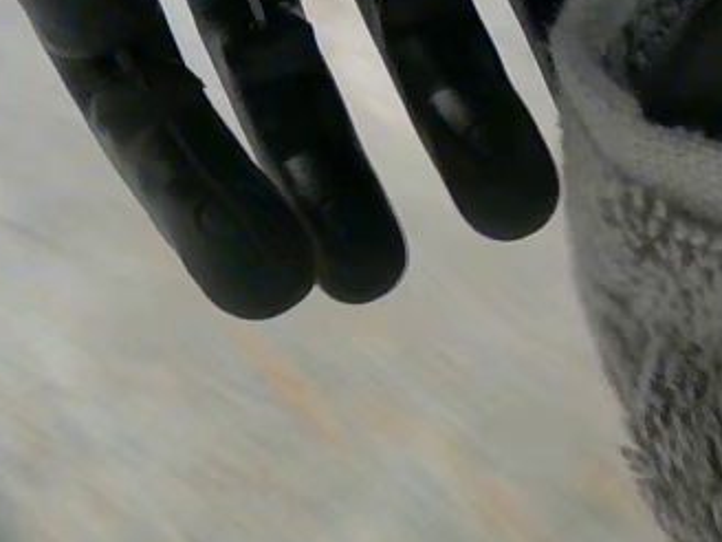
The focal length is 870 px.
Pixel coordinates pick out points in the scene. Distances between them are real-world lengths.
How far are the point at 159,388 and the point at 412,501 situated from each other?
0.628ft

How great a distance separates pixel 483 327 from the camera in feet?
1.752

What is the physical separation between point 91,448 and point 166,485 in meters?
0.063

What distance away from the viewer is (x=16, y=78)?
714 mm

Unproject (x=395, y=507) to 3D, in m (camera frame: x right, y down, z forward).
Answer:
(0.021, 0.143, 0.518)

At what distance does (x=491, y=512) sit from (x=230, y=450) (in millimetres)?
175

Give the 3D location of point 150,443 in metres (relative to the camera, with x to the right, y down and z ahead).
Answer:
(-0.135, 0.114, 0.586)

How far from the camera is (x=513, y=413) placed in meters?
0.511

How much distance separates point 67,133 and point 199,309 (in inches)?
7.33

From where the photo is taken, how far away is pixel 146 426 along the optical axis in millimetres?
592

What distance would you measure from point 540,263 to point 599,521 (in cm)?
16.2

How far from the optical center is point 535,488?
0.492 meters

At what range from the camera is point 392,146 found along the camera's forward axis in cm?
59.5

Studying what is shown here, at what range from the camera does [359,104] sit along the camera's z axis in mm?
613

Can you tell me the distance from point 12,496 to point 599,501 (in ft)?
1.277

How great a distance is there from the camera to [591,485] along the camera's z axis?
482 millimetres

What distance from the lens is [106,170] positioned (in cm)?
66.4

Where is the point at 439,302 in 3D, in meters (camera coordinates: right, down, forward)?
(0.050, 0.021, 0.549)
